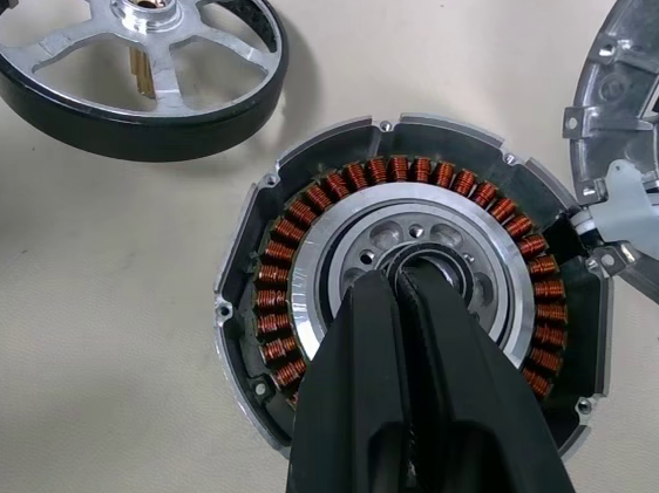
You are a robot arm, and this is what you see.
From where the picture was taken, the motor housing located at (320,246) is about 112 millimetres away.
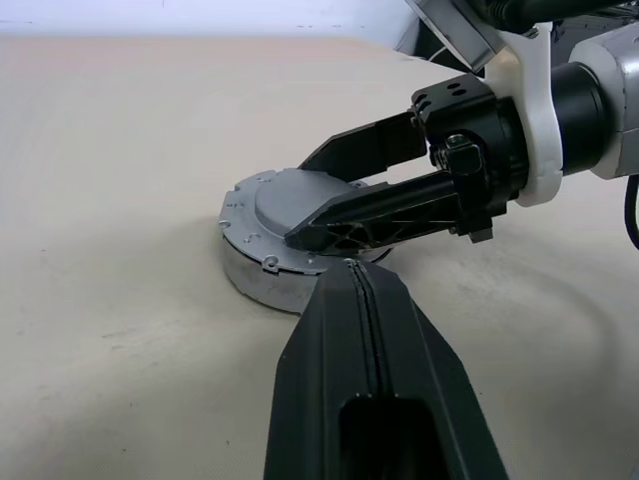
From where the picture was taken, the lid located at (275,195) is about 203 millimetres away.
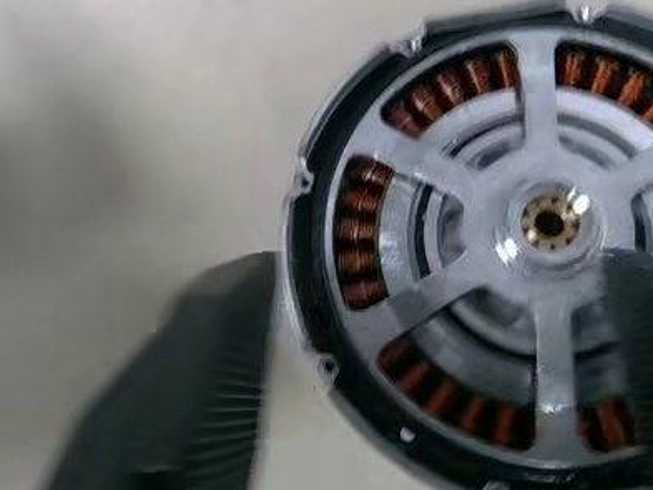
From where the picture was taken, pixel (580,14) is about 120 millimetres away.
